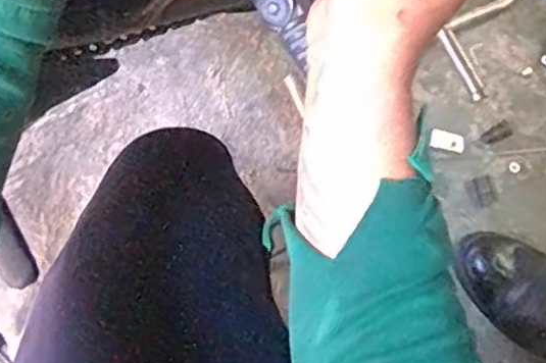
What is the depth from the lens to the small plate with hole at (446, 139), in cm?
93.1
